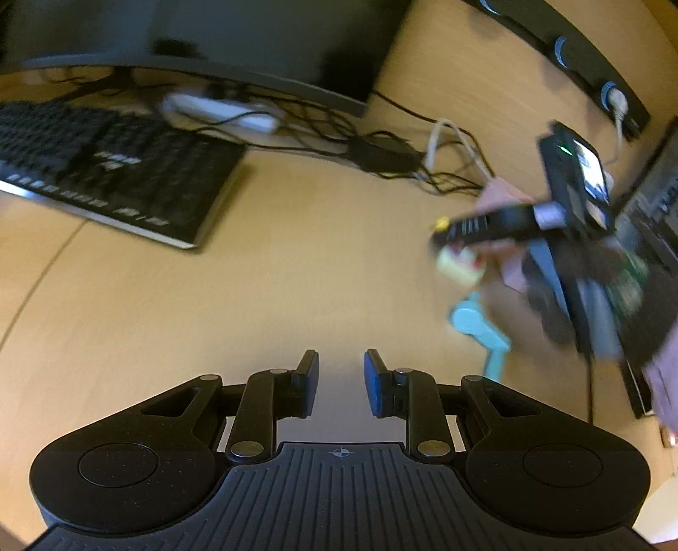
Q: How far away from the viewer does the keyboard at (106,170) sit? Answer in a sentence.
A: Along the camera's viewing axis, the keyboard at (106,170) is 201 millimeters out.
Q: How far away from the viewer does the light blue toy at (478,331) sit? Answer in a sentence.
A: Along the camera's viewing axis, the light blue toy at (478,331) is 268 millimeters out.
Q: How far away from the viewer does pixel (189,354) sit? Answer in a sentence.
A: Along the camera's viewing axis, pixel (189,354) is 174 millimeters out.
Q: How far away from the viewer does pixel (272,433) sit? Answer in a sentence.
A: Along the camera's viewing axis, pixel (272,433) is 65 millimeters out.
